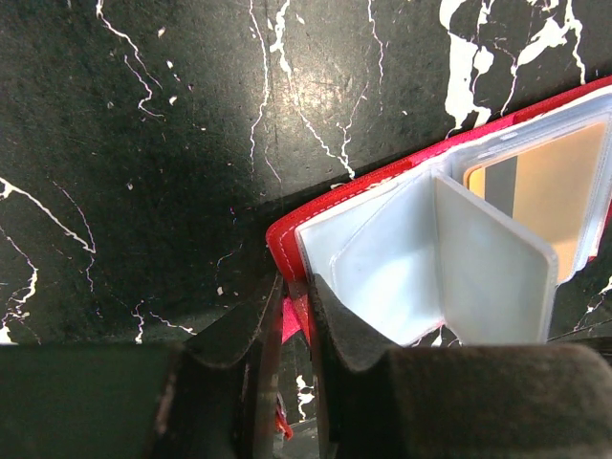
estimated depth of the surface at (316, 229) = 0.131 meters
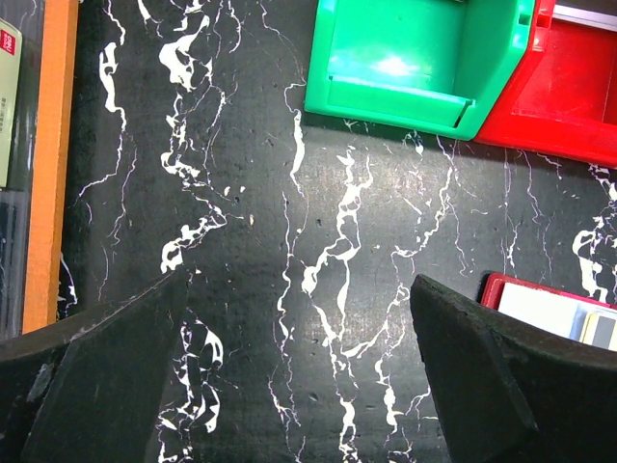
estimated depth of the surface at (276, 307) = 0.288 meters
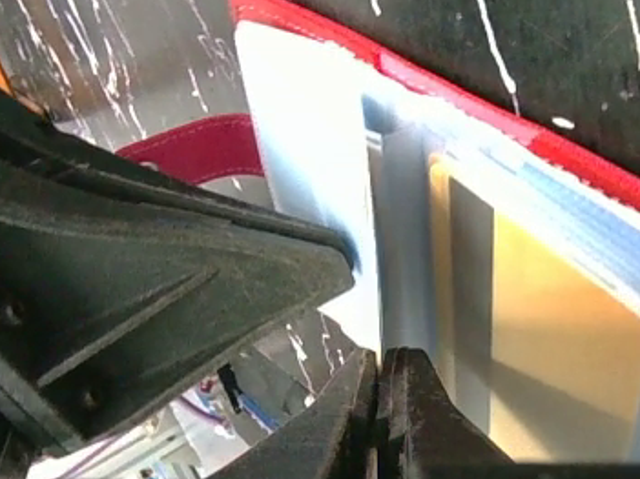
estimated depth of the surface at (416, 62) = 0.139 meters
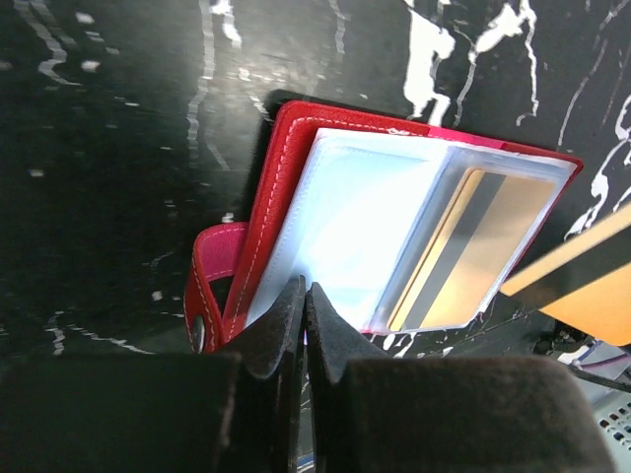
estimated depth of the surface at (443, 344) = 0.250 meters
